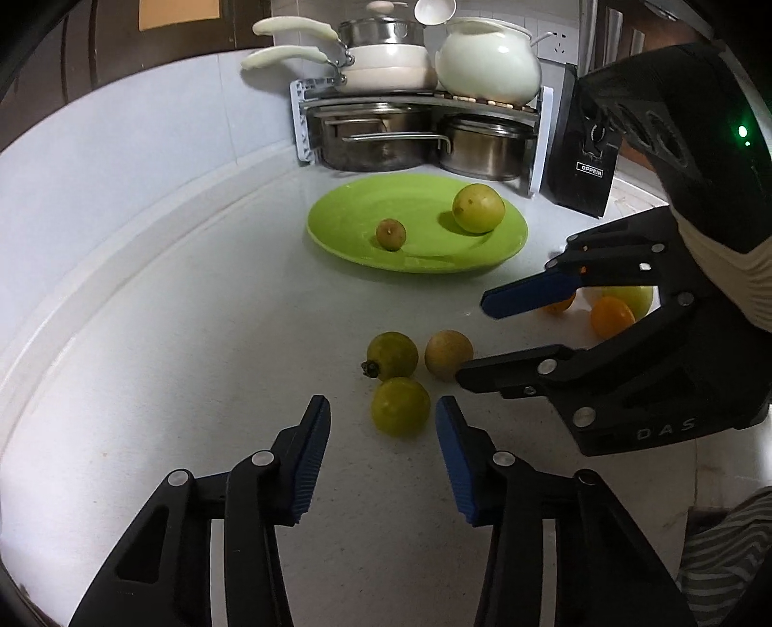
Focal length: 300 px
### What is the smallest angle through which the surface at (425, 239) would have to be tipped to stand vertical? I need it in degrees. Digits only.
89

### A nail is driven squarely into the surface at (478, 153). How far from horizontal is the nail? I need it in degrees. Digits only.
3

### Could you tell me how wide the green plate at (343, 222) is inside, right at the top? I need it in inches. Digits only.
8

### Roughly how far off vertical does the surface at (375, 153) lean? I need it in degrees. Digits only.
10

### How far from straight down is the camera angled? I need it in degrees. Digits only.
46

